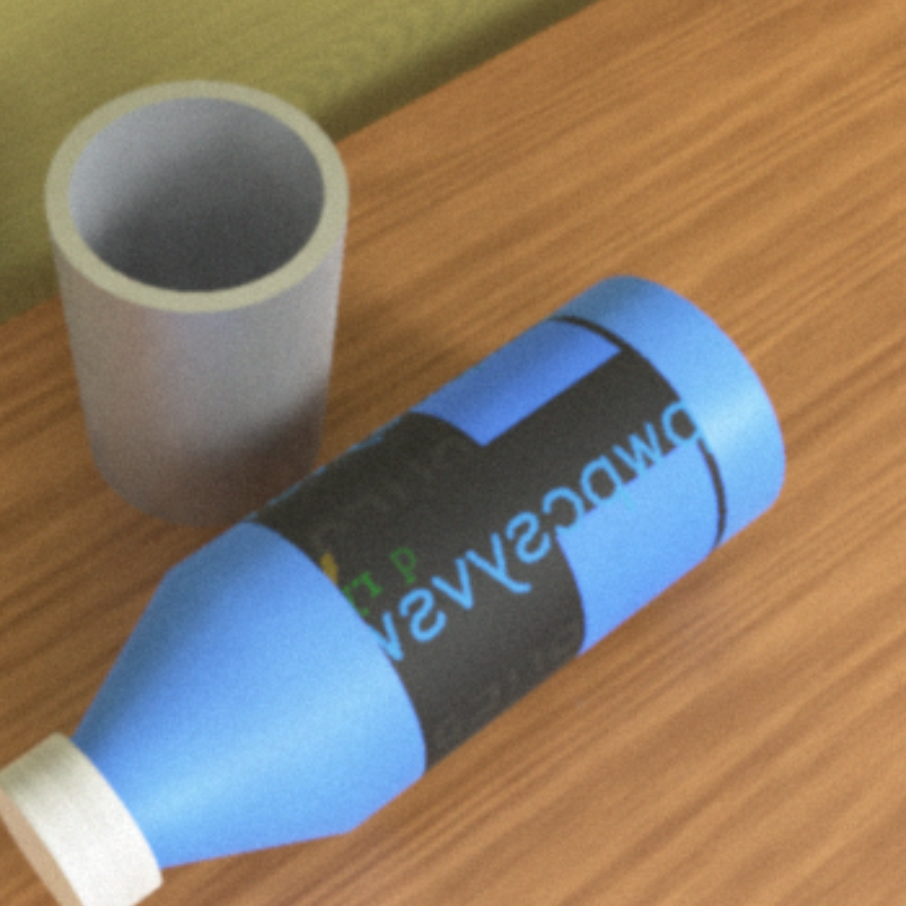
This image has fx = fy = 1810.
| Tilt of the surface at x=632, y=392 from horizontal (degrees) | 8 degrees |
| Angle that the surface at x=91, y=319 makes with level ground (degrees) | 88 degrees |
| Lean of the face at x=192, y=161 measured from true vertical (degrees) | 1 degree |
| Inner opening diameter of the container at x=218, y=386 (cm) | 4.3 cm |
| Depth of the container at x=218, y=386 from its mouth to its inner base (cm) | 7.0 cm |
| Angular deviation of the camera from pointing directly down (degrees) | 33 degrees |
